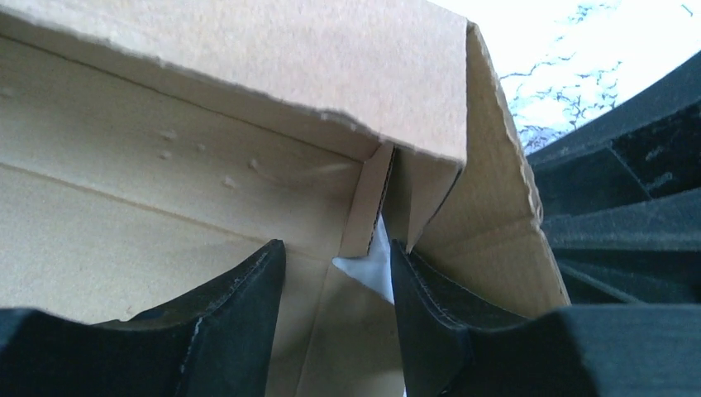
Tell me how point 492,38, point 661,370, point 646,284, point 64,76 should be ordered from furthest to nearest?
point 492,38 → point 64,76 → point 646,284 → point 661,370

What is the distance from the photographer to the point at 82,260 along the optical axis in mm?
133

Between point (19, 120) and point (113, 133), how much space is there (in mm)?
33

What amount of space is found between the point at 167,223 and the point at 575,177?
0.153m

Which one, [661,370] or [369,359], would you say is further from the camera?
[369,359]

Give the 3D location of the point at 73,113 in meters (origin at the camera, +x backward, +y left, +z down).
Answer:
(-0.144, 0.114, -0.036)

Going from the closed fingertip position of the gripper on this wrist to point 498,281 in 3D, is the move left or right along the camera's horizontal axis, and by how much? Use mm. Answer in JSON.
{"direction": "right", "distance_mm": 47}

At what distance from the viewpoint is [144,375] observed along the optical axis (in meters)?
0.052

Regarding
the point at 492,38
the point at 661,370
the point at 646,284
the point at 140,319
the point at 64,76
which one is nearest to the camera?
the point at 661,370

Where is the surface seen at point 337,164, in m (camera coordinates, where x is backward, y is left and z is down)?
(-0.168, 0.008, -0.018)

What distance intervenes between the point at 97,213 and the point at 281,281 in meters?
0.076

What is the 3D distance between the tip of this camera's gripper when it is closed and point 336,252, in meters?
0.010

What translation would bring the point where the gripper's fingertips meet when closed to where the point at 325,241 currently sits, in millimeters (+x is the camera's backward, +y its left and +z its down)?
(-9, 5, -2)

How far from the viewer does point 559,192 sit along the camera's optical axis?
4.93 inches

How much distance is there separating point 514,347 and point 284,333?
0.384 feet

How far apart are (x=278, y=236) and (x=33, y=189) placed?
9.3 centimetres

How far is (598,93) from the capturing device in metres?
0.236

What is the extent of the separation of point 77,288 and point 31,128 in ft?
0.216

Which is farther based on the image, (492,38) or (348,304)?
(492,38)

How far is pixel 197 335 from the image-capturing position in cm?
6.3

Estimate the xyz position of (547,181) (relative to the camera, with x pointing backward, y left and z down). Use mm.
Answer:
(-122, -67, -7)

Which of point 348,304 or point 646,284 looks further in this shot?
point 348,304

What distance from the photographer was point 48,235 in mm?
132

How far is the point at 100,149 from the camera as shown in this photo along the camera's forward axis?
0.144 metres

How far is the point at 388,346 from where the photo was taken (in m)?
0.155

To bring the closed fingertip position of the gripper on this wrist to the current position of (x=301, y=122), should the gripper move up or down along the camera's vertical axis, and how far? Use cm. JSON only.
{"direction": "up", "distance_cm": 5.3}

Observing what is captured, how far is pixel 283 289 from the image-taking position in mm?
149
